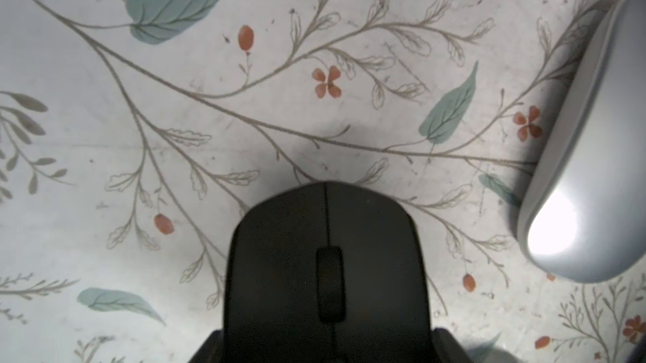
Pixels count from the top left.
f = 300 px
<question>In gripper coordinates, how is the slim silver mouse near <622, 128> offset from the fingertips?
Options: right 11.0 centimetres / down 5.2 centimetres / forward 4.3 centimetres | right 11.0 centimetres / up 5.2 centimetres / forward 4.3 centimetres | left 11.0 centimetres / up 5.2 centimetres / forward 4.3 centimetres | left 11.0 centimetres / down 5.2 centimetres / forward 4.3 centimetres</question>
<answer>right 11.0 centimetres / up 5.2 centimetres / forward 4.3 centimetres</answer>
